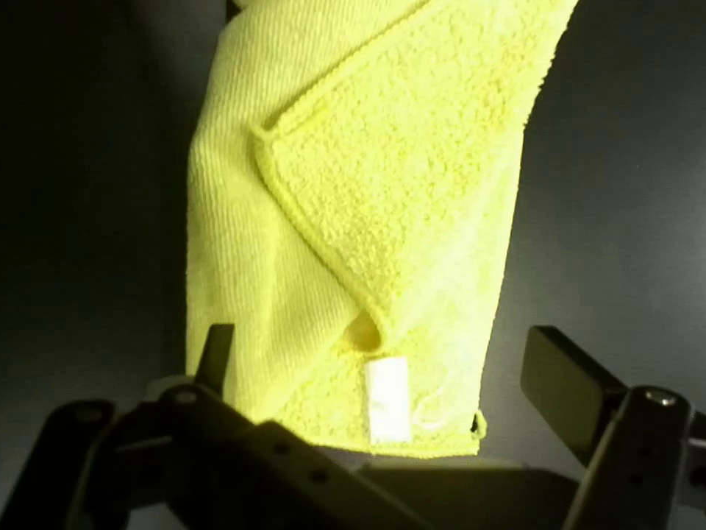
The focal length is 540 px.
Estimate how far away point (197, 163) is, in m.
0.194
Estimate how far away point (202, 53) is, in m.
0.216
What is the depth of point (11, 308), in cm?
21.0
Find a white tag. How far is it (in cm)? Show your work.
Pixel: (387, 400)
Edge pixels: (384, 356), (388, 444)
Size in pixels = √((388 − 384)² + (444 − 356)²) = 88 px
True size ≈ 3.8 cm
Depth = focal length × true size ÷ size in pixels = 540 × 3.8 ÷ 88 = 23.3 cm
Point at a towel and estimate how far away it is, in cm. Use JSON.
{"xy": [381, 191], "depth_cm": 21.1}
